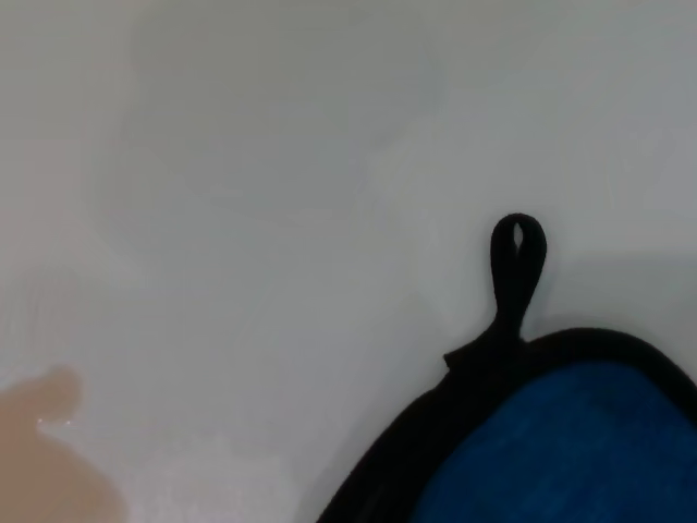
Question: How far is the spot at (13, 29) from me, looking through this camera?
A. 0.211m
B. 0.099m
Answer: A

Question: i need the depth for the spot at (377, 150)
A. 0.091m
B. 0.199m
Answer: B

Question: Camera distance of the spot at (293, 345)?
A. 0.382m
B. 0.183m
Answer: B

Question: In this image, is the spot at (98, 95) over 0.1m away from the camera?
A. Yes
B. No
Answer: A

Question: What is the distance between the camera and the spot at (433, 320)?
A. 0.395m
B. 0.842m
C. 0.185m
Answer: C

